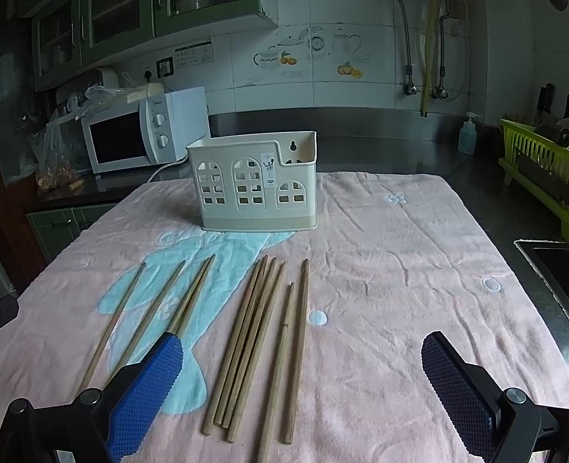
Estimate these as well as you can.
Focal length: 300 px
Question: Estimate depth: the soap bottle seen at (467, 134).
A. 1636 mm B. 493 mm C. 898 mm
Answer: C

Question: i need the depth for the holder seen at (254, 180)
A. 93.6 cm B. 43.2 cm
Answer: B

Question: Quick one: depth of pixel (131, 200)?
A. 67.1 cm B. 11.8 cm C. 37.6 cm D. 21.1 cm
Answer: A

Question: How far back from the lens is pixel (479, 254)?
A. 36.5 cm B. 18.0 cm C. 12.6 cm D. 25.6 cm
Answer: A

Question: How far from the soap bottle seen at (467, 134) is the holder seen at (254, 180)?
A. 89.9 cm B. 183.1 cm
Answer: A

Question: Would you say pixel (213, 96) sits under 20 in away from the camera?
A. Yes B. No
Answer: B

